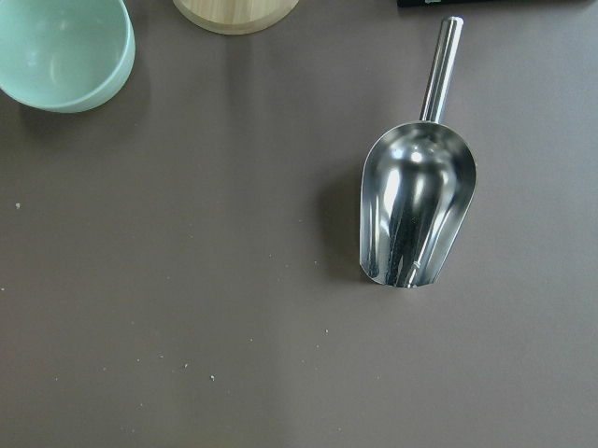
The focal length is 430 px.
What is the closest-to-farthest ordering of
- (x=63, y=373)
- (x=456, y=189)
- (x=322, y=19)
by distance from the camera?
(x=456, y=189) < (x=63, y=373) < (x=322, y=19)

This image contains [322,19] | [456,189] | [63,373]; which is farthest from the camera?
[322,19]

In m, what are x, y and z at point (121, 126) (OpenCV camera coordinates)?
(-0.178, -0.095, 0.429)

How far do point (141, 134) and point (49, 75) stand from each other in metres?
0.106

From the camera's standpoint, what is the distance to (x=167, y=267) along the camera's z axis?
409mm

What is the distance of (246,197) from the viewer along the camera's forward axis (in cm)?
41.4

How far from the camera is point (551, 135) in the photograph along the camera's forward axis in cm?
40.7

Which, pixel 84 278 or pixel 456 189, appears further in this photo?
pixel 84 278

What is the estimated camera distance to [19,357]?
40.5 cm

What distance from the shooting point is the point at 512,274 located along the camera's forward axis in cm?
39.4

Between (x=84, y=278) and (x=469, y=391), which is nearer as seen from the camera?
(x=469, y=391)

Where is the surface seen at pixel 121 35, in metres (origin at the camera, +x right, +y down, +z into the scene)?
(-0.171, -0.180, 0.413)

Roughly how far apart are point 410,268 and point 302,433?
0.176m

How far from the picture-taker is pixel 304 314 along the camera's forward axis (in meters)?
0.398

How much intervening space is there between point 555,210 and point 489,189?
2.48 inches

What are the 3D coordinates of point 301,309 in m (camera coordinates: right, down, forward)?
(0.001, 0.080, 0.399)

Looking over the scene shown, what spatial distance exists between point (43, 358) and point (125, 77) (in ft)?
0.903

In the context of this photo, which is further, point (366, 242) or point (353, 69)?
point (353, 69)

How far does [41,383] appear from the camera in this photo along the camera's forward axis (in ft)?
1.316

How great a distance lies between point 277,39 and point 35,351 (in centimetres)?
38.0

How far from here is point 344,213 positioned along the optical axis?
408 mm

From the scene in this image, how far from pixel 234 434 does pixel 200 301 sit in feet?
0.401

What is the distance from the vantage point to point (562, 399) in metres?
0.379
